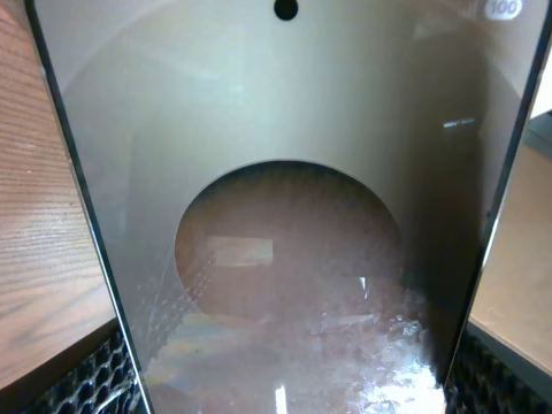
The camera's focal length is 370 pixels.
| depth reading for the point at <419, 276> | 85mm. |
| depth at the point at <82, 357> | 76mm. |
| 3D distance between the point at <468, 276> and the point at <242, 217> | 54mm. |
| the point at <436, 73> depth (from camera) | 69mm. |
